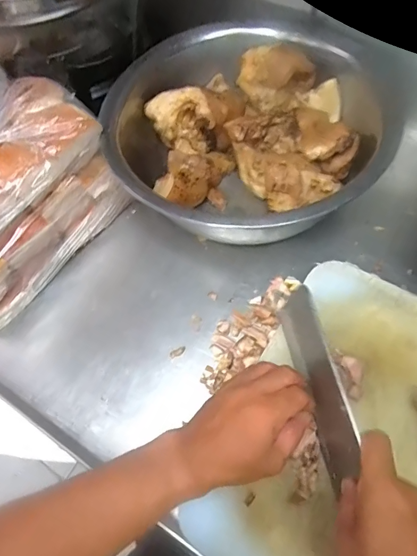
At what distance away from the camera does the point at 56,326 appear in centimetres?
58.6

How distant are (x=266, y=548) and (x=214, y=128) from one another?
0.51m

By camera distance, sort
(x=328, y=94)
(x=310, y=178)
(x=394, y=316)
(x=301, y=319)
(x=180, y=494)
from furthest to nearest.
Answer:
(x=328, y=94)
(x=310, y=178)
(x=394, y=316)
(x=301, y=319)
(x=180, y=494)

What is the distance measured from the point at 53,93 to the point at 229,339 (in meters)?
0.39

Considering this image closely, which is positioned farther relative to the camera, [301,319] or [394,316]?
[394,316]

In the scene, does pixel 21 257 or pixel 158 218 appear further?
pixel 158 218

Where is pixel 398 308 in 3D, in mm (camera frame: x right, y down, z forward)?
(219, 35, 468)

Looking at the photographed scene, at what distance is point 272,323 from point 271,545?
9.33 inches

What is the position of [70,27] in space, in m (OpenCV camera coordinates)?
(-0.222, -0.403, 0.651)

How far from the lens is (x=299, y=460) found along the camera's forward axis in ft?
1.28

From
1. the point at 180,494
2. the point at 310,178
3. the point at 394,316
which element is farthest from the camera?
the point at 310,178

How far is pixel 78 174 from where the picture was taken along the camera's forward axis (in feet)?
1.67

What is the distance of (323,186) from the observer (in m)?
0.53

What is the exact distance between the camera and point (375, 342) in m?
0.45

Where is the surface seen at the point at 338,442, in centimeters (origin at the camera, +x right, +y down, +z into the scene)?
(11.8, 15.0, 36.8)

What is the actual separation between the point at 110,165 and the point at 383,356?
415 mm

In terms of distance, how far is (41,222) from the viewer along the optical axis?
0.50m

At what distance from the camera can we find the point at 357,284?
485 millimetres

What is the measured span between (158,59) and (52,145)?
245 mm

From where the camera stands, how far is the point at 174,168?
56.8 centimetres

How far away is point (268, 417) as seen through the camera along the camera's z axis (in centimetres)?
35.3

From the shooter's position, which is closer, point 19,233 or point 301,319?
point 301,319

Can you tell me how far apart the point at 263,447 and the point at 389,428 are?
0.15 metres
